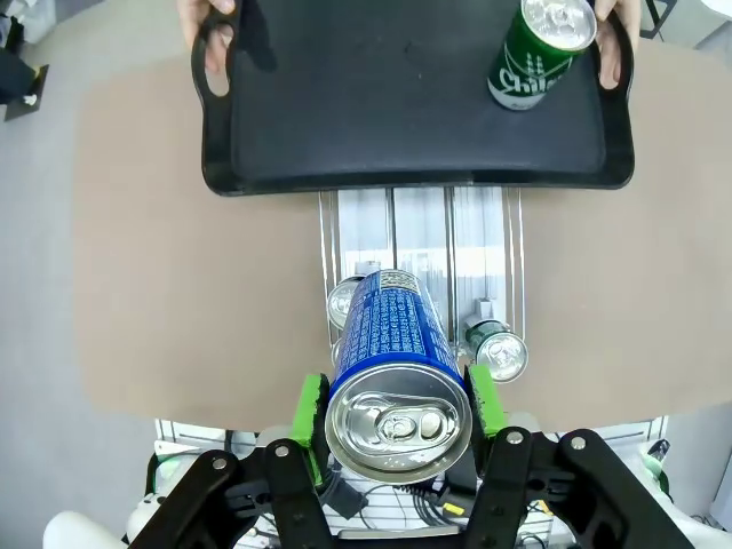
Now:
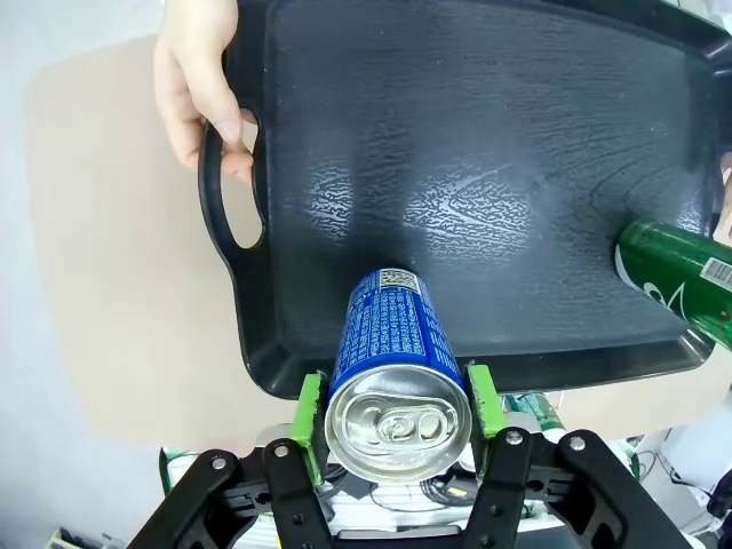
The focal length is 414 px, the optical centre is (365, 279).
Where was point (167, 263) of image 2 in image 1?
[170, 224]
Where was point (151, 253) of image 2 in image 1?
[159, 216]
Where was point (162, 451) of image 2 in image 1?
[155, 454]
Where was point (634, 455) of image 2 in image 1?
[662, 475]
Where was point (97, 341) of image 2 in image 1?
[105, 302]
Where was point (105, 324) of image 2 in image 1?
[114, 284]
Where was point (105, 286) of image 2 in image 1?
[119, 249]
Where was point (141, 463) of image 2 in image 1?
hidden
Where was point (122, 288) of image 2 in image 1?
[133, 249]
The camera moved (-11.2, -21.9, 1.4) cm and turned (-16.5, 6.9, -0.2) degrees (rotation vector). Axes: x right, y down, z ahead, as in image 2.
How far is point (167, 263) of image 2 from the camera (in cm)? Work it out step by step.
Same point in image 1: (170, 224)
Lens distortion: too large to triangulate
Estimated depth ≈ 47.7 cm
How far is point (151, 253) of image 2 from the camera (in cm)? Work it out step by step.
Same point in image 1: (159, 216)
Lens distortion: too large to triangulate
Estimated depth ≈ 47.2 cm
